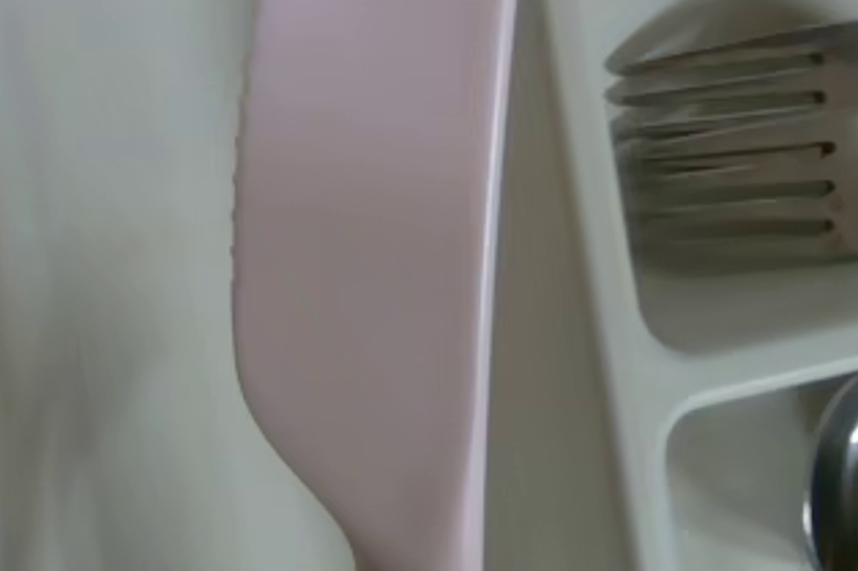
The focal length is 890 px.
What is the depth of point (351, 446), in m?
0.083
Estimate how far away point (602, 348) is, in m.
0.113
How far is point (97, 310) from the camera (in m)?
0.137
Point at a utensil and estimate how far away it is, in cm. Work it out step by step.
Pixel: (367, 184)
Edge pixels: (236, 354), (488, 366)
Span in pixels = √((488 - 236)² + (366 - 354)²) = 252 px
True span ≈ 2.2 cm
Distance from the camera = focal length × true span / span in pixels = 890 × 2.2 / 252 = 7.8 cm
